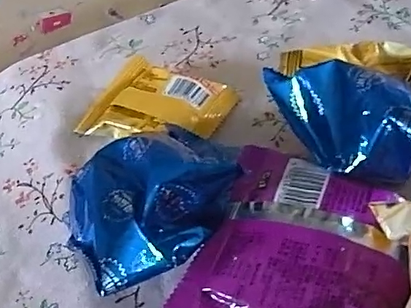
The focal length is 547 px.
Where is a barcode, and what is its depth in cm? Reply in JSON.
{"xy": [303, 185], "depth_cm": 23.8}
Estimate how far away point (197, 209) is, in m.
0.23
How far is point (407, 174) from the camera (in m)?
0.23
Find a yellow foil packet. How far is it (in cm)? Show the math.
Position in the image: (158, 99)
Edge pixels: (98, 96), (238, 96)
Apparent size = 238 - 98 = 140 px
Real size ≈ 9.1 cm
Depth = focal length · real size / apparent size = 547 · 9.1 / 140 = 35.6 cm
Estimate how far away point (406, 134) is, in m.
0.21
